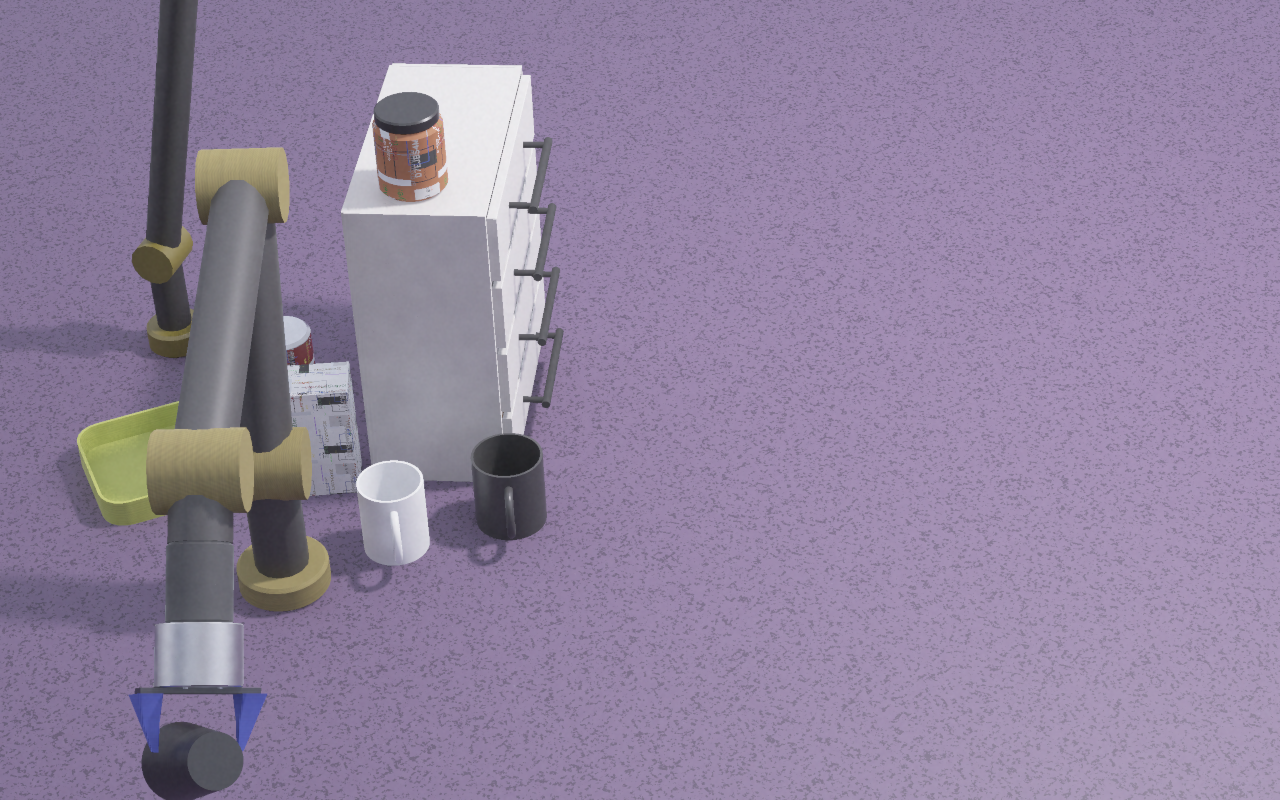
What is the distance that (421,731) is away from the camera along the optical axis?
2697 millimetres

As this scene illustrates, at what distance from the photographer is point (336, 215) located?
11.609 feet

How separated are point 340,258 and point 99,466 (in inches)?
20.83

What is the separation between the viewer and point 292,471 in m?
2.751

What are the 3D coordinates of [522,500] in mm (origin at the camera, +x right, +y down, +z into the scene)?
(-140, 119, 2919)

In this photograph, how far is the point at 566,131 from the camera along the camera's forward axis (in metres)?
3.707

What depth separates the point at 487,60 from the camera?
388.8 centimetres

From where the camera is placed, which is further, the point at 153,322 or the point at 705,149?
the point at 705,149

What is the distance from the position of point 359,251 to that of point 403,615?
0.425 metres

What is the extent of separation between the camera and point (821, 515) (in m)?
2.971

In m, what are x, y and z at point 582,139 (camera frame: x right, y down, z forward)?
(-0.086, -0.391, 3.687)

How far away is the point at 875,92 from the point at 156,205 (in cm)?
119.0

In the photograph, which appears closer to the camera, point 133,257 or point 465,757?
point 465,757

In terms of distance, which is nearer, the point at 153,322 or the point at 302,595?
the point at 302,595

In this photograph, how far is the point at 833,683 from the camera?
2739 mm

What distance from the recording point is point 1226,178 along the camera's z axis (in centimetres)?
354.9

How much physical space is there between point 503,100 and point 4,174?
1.010 meters
